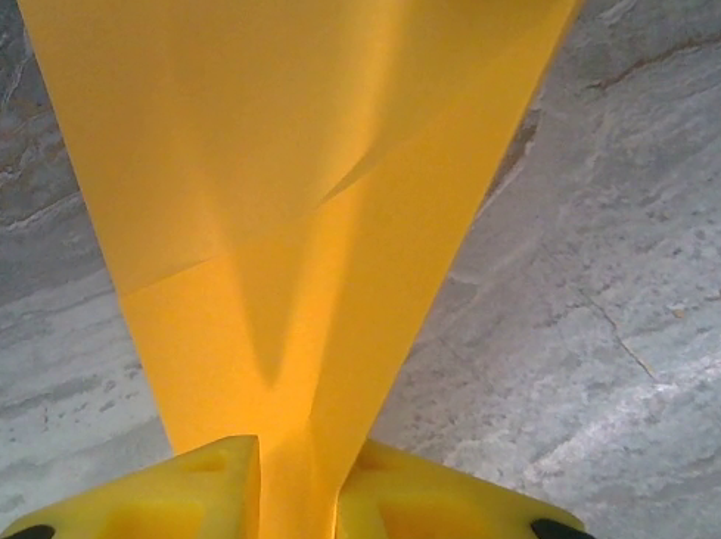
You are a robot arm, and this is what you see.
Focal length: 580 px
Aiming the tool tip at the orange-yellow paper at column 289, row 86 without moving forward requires 0 mm right and 52 mm up.
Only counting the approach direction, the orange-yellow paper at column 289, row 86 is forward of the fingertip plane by 45 mm.
